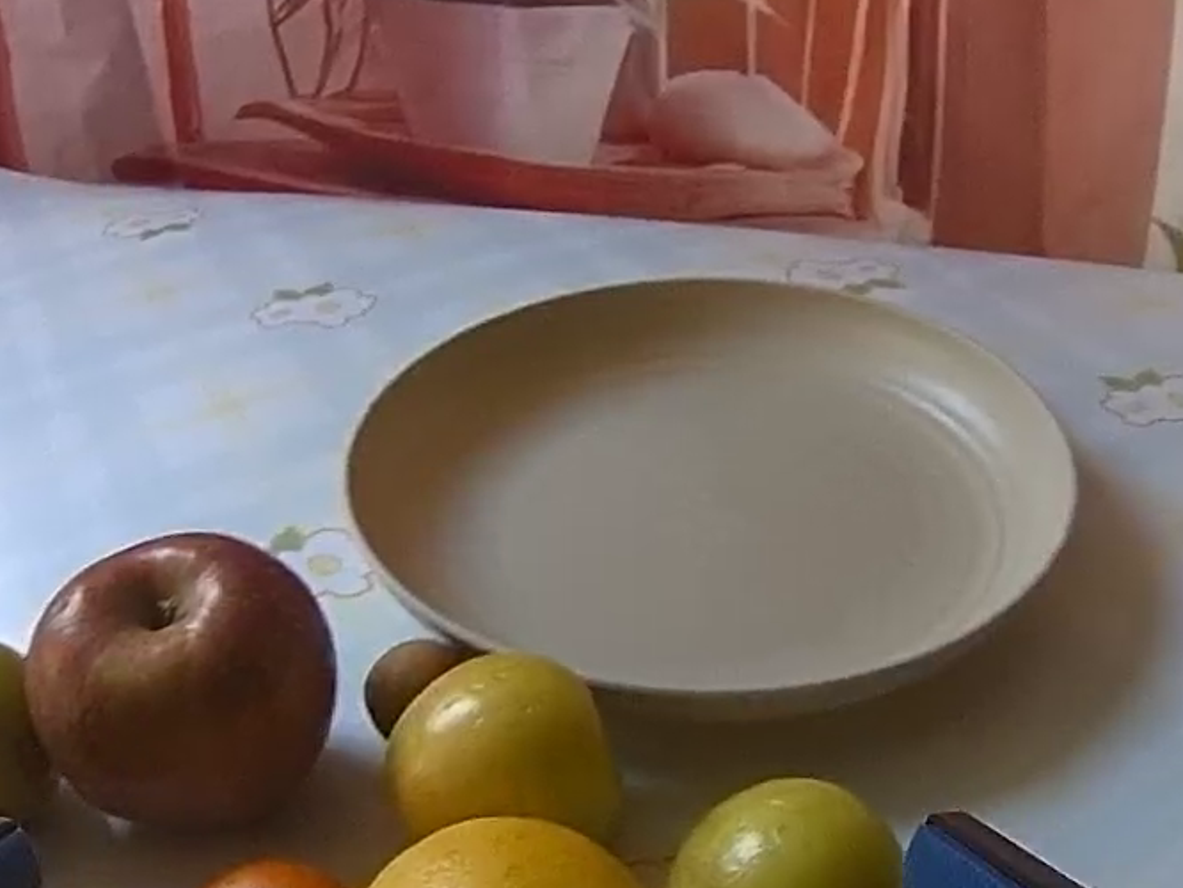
**Question:** Judging by the image, how wide do you think the large red apple at (x=182, y=672) is? A rough figure will do.
**Answer:** 7 cm

**Question:** From where the camera stands, is the large red apple at (x=182, y=672) or the green apple at (x=784, y=881) closer?
**Answer:** the green apple

